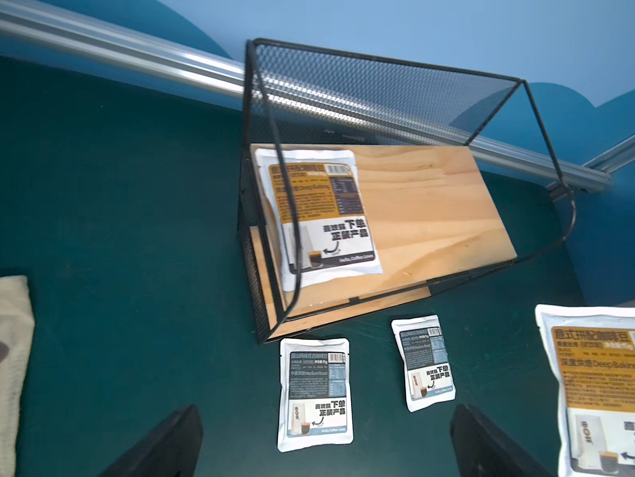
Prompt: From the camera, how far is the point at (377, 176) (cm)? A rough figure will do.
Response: About 27 centimeters.

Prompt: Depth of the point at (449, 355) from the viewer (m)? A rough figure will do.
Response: About 0.42 meters.

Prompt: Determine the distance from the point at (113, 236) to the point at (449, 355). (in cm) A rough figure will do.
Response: About 50 centimeters.

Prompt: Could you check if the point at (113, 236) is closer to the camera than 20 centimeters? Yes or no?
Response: No.

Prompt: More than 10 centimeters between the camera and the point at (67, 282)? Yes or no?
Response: Yes.

